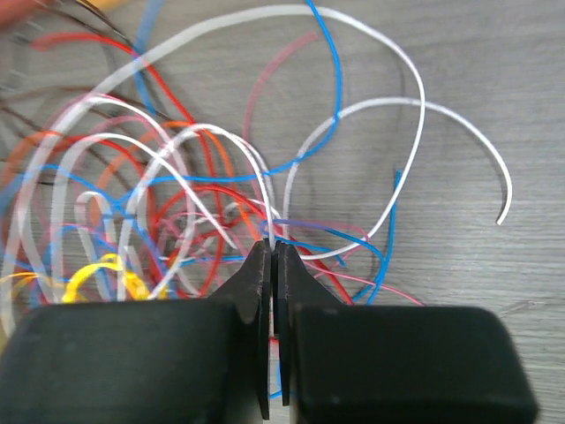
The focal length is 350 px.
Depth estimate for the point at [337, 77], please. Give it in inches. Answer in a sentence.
The point at [337, 77] sits 7.5 inches from the camera.
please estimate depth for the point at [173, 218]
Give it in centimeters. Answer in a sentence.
From the lens, the point at [173, 218] is about 21.5 centimeters away.
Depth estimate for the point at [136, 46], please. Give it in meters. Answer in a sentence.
The point at [136, 46] has a depth from the camera of 0.217 meters.
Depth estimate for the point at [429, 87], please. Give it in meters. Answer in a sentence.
From the viewpoint of this photo, the point at [429, 87] is 0.179 meters away.
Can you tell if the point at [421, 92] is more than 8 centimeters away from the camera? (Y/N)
Y.
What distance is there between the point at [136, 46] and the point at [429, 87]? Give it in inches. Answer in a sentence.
The vector from the point at [136, 46] to the point at [429, 87] has a length of 7.0 inches.
